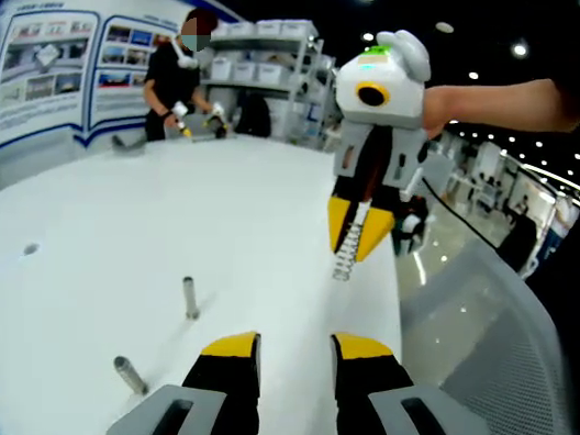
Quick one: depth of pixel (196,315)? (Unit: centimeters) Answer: Approx. 23.8 centimeters
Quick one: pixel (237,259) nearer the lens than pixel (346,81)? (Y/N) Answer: N
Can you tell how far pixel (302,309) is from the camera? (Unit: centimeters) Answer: Approx. 28.8 centimeters
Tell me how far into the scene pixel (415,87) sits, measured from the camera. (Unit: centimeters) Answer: Approx. 14.7 centimeters
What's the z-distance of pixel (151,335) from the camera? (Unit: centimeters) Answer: Approx. 19.7 centimeters
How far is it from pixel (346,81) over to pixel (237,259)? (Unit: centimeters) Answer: Approx. 29.2 centimeters
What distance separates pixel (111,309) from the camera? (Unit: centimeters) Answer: Approx. 20.6 centimeters
